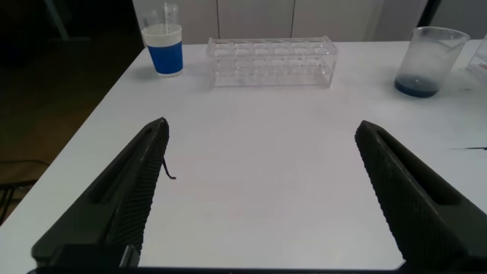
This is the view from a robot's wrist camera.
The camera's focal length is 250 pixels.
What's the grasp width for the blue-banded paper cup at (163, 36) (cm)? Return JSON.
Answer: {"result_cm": 6.3}
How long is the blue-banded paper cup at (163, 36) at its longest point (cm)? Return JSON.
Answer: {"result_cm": 10.3}
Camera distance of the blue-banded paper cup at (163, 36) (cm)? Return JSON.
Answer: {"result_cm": 46.4}
